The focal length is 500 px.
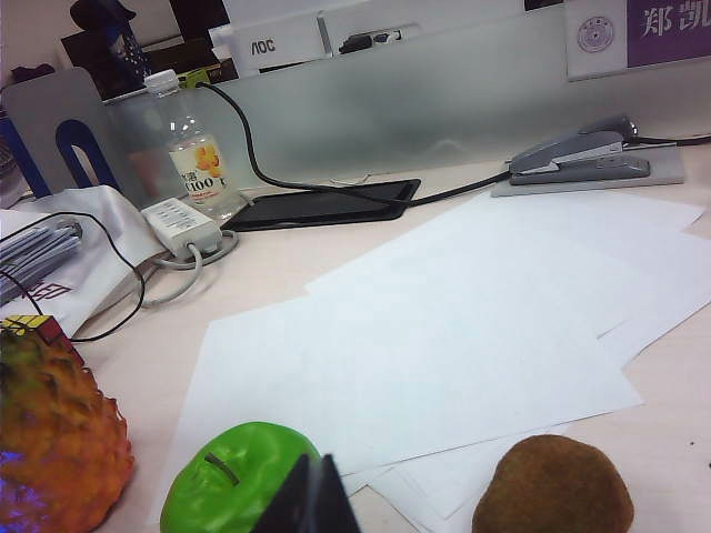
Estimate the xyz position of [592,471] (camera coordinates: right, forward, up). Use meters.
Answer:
(0.094, 0.207, -0.084)

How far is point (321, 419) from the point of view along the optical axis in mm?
339

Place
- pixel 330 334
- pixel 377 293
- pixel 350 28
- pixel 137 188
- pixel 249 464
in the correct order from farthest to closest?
1. pixel 137 188
2. pixel 350 28
3. pixel 377 293
4. pixel 330 334
5. pixel 249 464

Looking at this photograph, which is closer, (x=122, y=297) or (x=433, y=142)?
(x=122, y=297)

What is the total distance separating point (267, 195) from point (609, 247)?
0.490 metres

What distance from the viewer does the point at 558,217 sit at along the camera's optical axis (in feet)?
1.600

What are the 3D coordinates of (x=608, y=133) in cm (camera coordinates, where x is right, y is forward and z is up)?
(24.6, 50.7, 13.1)

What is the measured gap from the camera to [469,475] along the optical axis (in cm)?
27.4

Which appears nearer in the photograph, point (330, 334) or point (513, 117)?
point (330, 334)

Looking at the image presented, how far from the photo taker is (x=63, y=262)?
2.038 feet

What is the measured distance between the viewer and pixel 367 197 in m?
0.635

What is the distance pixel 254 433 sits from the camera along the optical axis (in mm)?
250

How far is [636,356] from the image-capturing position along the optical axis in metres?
0.315

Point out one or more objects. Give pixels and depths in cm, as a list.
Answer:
- stapler (582, 154): 52.4 cm
- pineapple (57, 444): 27.3 cm

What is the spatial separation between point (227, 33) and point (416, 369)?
90.5 centimetres

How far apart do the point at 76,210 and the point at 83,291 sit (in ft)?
0.590

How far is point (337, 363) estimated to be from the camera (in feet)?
1.260

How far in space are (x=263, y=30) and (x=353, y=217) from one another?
0.486 metres
